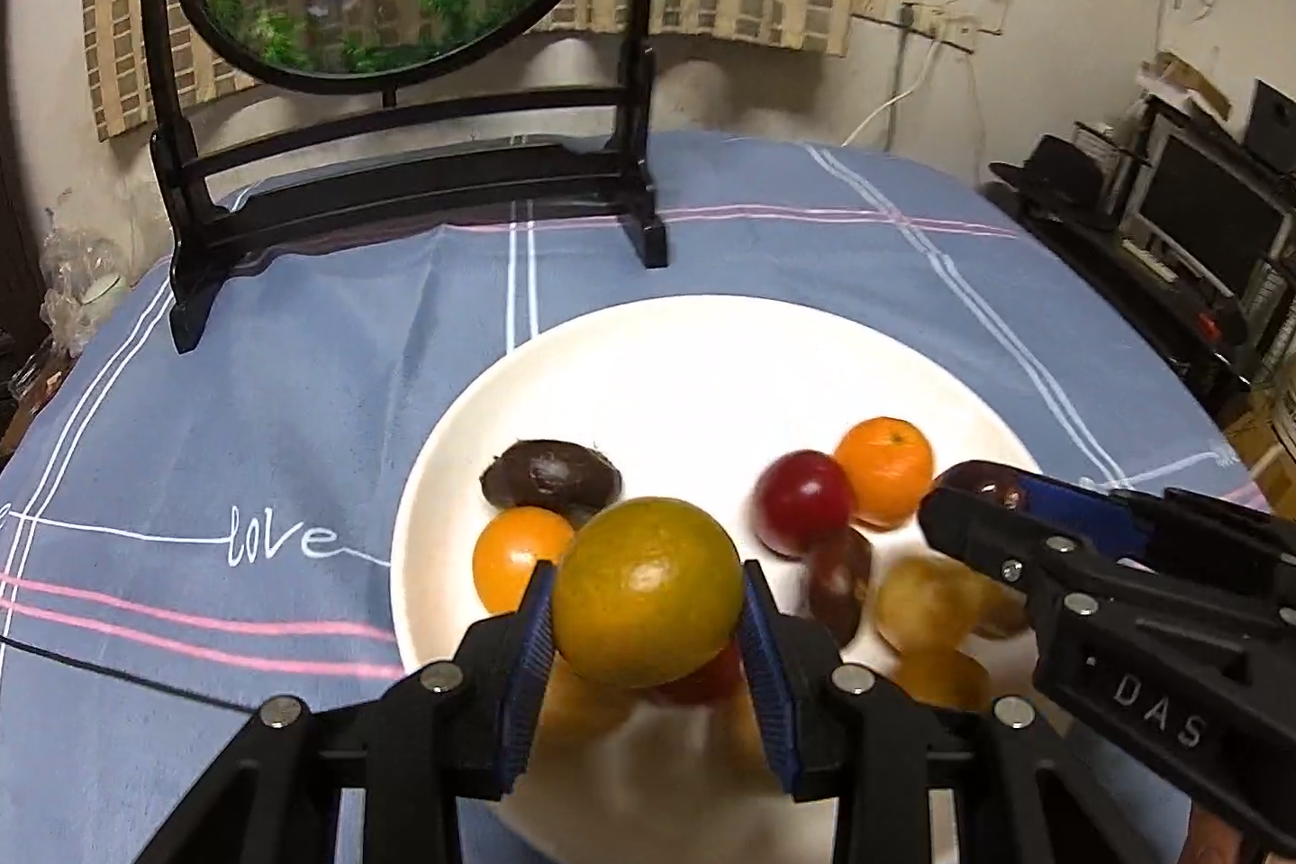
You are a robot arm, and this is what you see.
Width of the yellow-green citrus please. Report lengths in millimetres. Tell me briefly.

It's about 36 mm across.

what is distance of the yellow-green citrus to the camera
Report lengths in millimetres. Tell me briefly.

Roughly 94 mm.

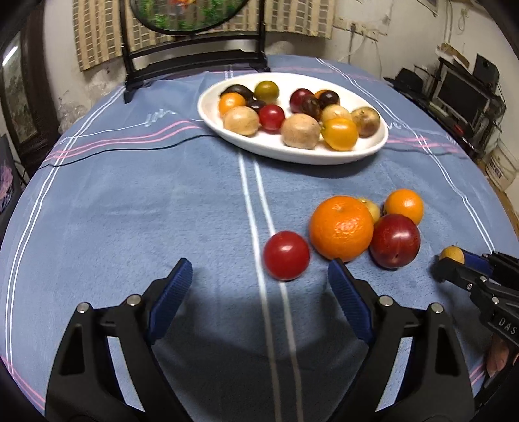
Width of the small red fruit please. Report lengths in millimetres. Tell me briefly.

It's about 29 mm across.

what is distance of the large tangerine to the camera
Report lengths in millimetres. Tell me briefly.

Roughly 115 mm.

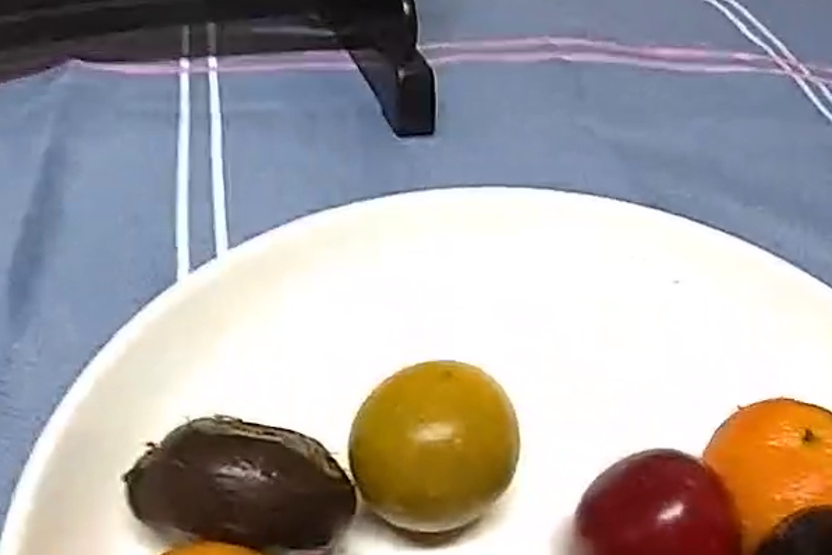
Width of the greenish round fruit at pixel <435, 446> please. Report lengths in millimetres. Tell me briefly.

It's about 38 mm across.

what is distance of the white plate to the camera
Report lengths in millimetres. Tell me briefly.

Roughly 244 mm.

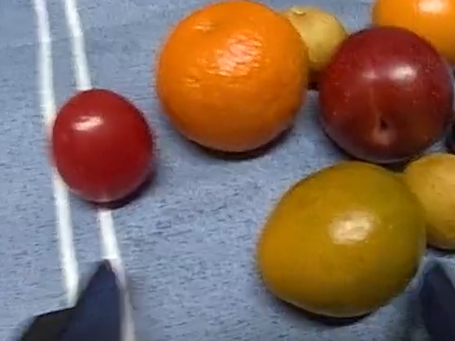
Width of the greenish-yellow fruit please. Report lengths in millimetres. Tell me briefly.

It's about 37 mm across.

what is distance of the greenish-yellow fruit to the camera
Report lengths in millimetres. Tell me briefly.

Roughly 106 mm.

